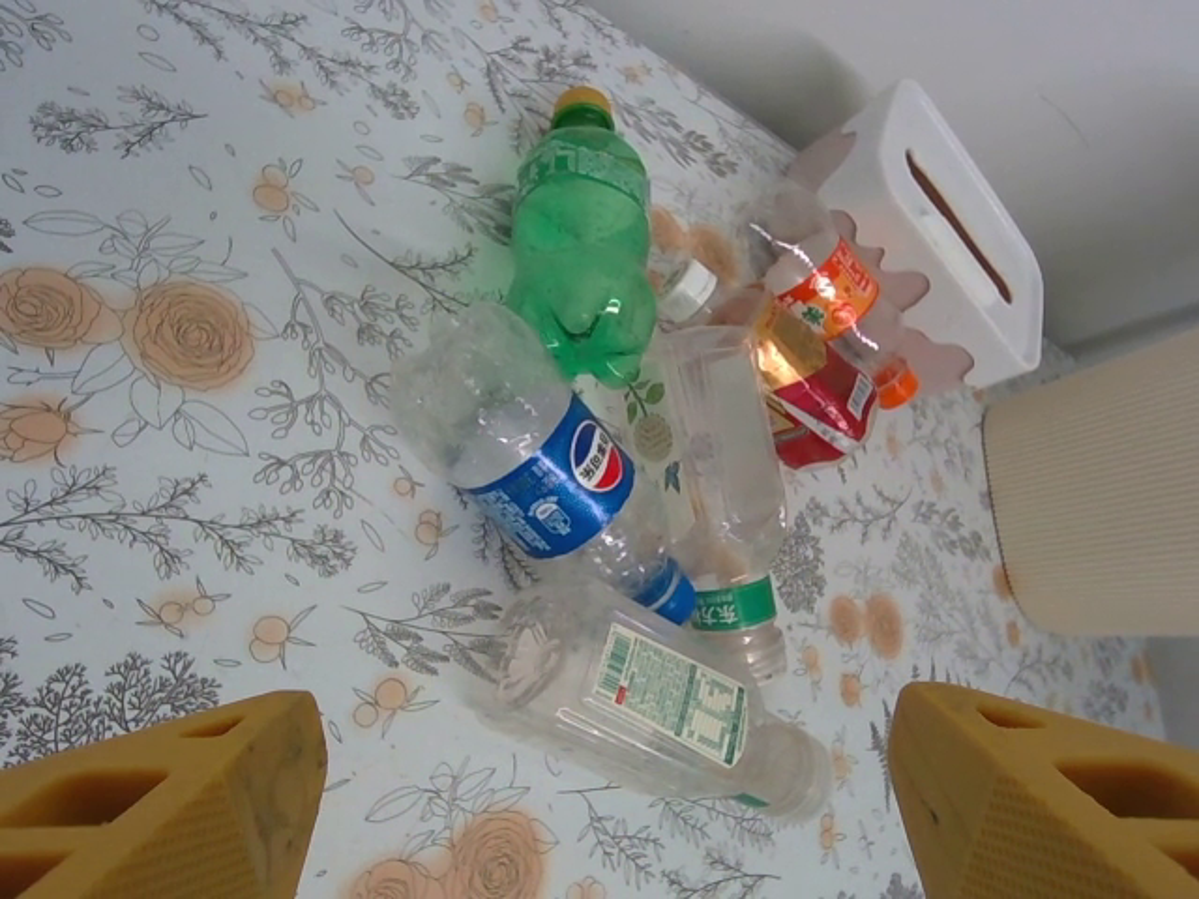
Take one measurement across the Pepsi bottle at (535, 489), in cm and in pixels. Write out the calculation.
Physical span ≈ 5.3 cm
Edge pixels: (494, 521), (607, 435)
Span in pixels = √((607 − 494)² + (521 − 435)²) = 142 px
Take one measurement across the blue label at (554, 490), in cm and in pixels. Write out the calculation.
Physical span ≈ 5.2 cm
Edge pixels: (508, 531), (613, 441)
Span in pixels = √((613 − 508)² + (531 − 441)²) = 138 px
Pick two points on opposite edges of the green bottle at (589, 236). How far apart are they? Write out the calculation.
Physical span ≈ 5.7 cm
Edge pixels: (514, 236), (649, 236)
Span in pixels = 649 − 514 = 135 px
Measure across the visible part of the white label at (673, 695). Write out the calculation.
Physical span ≈ 2.9 cm
Edge pixels: (656, 730), (691, 660)
Span in pixels = √((691 − 656)² + (730 − 660)²) = 78 px
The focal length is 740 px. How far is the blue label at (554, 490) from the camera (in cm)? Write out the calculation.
Depth = focal length × physical span ÷ span in pixels = 740 × 5.2 ÷ 138 = 27.9 cm
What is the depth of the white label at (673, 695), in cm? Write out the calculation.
Depth = focal length × physical span ÷ span in pixels = 740 × 2.9 ÷ 78 = 27.5 cm
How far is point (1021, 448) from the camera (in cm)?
57.9
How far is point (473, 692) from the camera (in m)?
0.282
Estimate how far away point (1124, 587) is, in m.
0.514
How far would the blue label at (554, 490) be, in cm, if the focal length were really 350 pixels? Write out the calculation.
Depth = focal length × physical span ÷ span in pixels = 350 × 5.2 ÷ 138 = 13.2 cm
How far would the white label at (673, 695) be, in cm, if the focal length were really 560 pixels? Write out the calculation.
Depth = focal length × physical span ÷ span in pixels = 560 × 2.9 ÷ 78 = 20.8 cm
